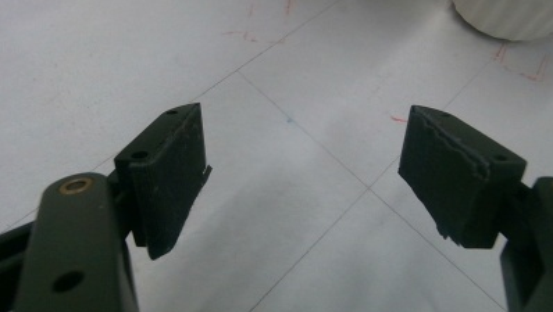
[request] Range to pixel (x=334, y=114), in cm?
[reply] ~15.6 cm.
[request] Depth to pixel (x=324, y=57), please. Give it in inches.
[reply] ~6.7 in.
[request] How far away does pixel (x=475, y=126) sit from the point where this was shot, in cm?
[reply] ~15.0 cm.
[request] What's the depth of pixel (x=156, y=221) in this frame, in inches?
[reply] ~3.2 in.
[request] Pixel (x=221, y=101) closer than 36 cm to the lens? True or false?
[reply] True.
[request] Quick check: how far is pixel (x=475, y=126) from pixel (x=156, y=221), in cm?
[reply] ~15.4 cm.
